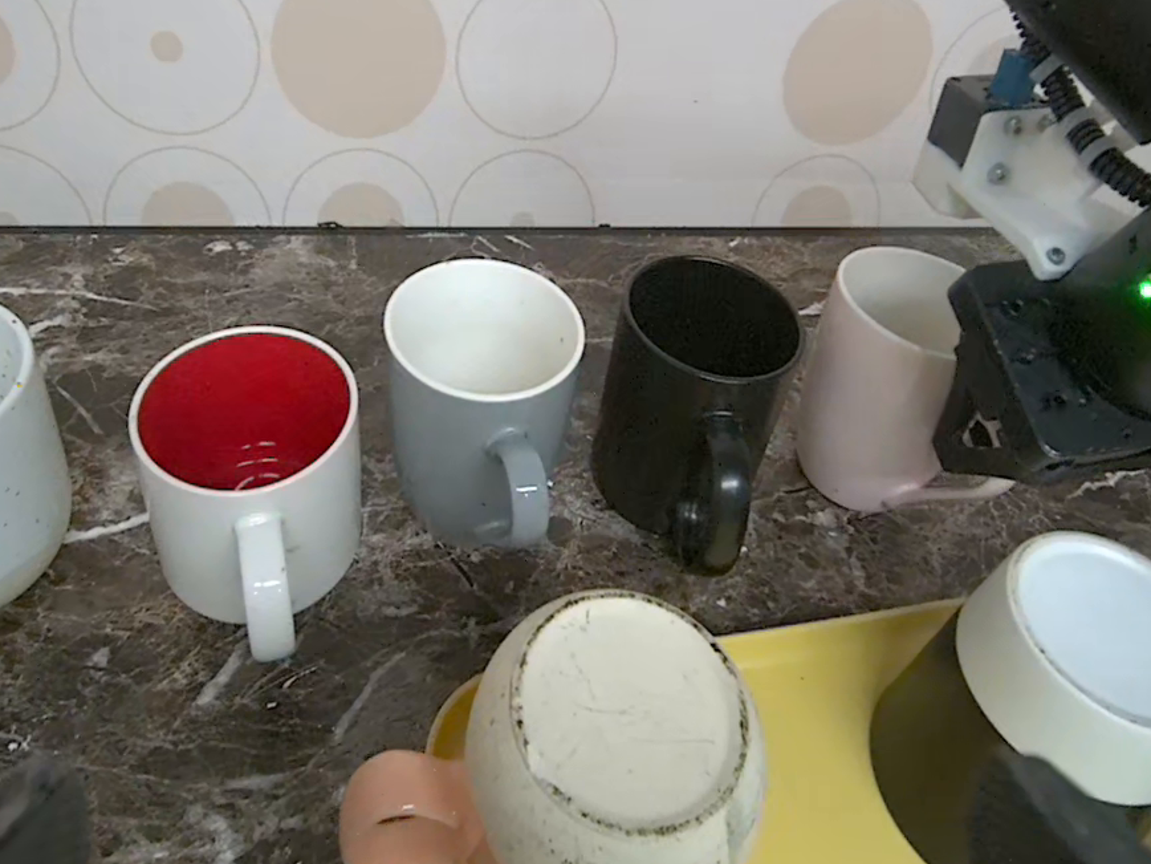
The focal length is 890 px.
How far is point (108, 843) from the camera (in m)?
0.30
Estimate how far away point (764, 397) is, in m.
0.37
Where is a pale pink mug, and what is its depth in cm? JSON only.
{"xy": [873, 373], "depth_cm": 39.0}
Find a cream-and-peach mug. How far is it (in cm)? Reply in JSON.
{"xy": [600, 795], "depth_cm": 23.2}
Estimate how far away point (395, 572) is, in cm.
39.1
